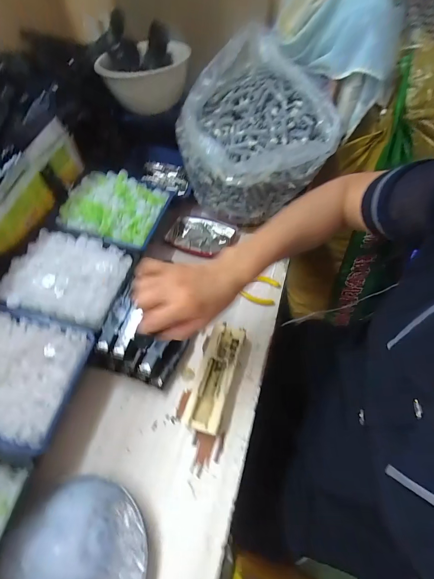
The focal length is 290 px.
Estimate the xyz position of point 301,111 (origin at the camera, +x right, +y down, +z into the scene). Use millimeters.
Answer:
(140, -297, 488)

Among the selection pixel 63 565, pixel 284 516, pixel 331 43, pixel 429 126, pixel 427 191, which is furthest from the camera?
pixel 429 126

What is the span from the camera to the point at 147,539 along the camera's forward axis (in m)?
0.32

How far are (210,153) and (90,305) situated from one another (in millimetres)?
280

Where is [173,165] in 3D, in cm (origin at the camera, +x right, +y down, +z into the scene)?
(-9.0, -25.6, 60.5)

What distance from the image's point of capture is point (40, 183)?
44.4 cm

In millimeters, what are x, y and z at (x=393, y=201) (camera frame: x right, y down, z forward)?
(181, -90, 300)

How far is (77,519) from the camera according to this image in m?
0.31

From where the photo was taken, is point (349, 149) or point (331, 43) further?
point (349, 149)

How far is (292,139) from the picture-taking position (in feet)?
1.55

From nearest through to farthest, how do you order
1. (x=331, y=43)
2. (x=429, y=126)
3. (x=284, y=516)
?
(x=284, y=516) → (x=331, y=43) → (x=429, y=126)

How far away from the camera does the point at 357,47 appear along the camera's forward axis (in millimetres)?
413

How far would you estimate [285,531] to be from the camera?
400 millimetres

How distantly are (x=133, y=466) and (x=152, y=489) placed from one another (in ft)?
0.11

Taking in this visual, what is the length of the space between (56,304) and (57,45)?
1.710 feet

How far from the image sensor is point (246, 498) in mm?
416

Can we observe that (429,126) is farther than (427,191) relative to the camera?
Yes

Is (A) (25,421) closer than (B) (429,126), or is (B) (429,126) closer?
(A) (25,421)

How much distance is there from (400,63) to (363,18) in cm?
7.6

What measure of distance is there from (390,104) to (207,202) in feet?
1.03

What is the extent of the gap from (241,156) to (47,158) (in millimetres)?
290

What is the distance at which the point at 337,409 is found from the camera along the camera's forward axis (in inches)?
17.46

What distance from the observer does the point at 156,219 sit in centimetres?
50.6
